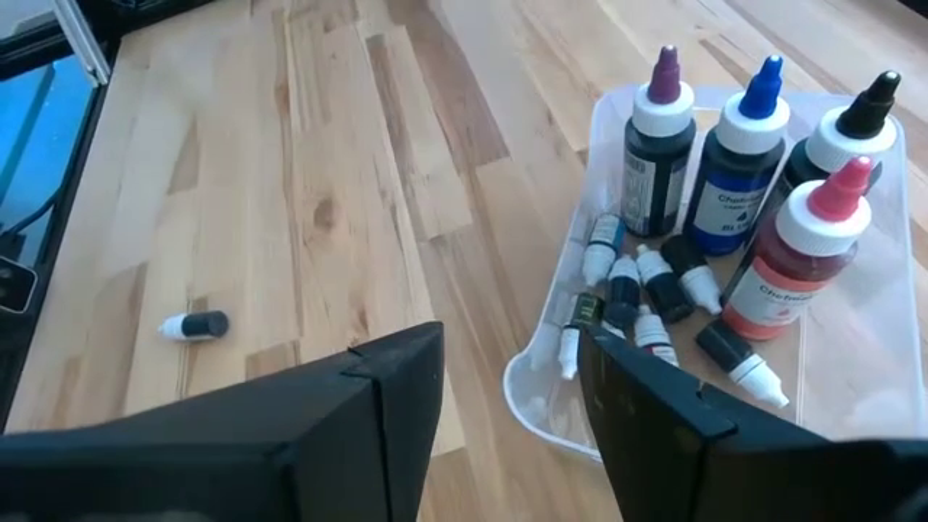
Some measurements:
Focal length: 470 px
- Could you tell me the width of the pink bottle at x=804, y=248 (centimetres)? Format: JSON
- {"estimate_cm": 3.2}
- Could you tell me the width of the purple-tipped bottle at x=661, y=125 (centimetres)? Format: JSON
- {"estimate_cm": 3.2}
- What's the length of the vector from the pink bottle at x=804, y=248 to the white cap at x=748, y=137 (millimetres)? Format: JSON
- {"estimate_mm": 56}
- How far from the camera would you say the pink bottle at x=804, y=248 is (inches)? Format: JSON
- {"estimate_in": 7.0}
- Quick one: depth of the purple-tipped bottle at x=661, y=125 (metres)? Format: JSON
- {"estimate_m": 0.221}
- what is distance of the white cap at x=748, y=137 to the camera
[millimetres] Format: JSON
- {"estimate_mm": 204}
